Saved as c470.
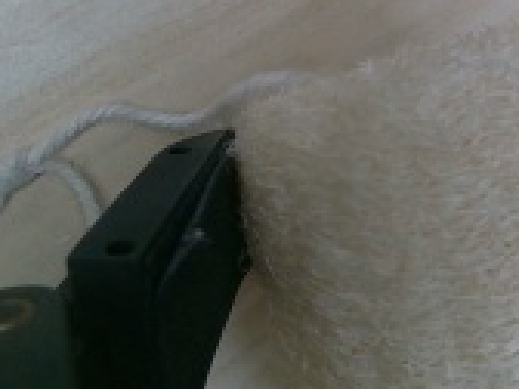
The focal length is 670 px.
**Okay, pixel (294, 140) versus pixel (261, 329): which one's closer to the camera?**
pixel (294, 140)

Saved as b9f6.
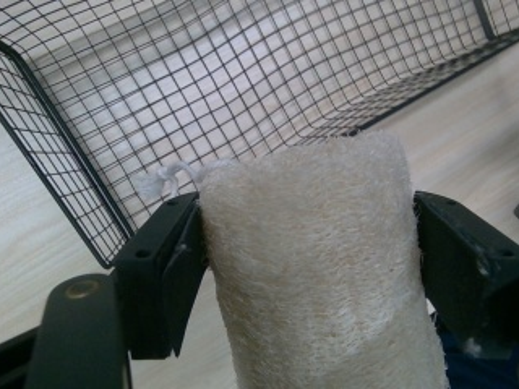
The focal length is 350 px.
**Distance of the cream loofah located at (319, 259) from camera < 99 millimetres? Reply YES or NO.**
YES

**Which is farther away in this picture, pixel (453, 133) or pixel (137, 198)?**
pixel (453, 133)

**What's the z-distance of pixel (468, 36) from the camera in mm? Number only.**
312

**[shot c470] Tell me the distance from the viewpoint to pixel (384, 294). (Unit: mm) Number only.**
74

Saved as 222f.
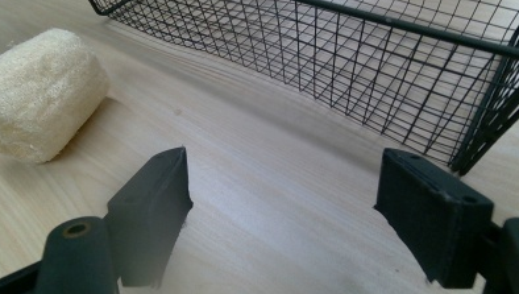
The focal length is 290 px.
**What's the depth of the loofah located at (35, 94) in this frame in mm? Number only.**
176

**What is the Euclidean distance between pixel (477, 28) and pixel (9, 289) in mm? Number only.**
312

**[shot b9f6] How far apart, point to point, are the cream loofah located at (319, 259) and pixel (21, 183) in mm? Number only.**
252

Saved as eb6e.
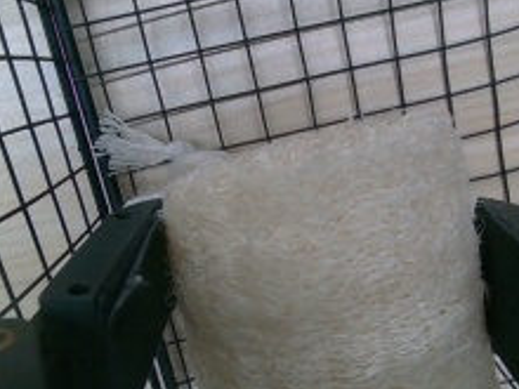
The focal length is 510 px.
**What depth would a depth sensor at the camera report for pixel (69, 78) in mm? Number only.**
134

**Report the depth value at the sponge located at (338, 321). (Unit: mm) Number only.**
72

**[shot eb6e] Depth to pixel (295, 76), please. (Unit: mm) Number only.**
140

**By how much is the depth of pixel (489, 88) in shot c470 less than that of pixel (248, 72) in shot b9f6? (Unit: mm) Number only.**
204

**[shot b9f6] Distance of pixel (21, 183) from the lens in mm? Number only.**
250

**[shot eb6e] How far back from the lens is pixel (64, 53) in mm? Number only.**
132

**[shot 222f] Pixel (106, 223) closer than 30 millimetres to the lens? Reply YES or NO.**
NO

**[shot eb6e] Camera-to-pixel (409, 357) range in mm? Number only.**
73

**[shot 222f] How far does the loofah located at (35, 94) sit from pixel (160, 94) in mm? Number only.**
82

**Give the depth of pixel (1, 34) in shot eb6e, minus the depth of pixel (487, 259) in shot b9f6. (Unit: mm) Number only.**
40

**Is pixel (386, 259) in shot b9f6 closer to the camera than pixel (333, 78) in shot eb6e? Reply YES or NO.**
YES

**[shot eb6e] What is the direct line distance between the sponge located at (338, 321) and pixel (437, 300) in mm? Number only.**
16

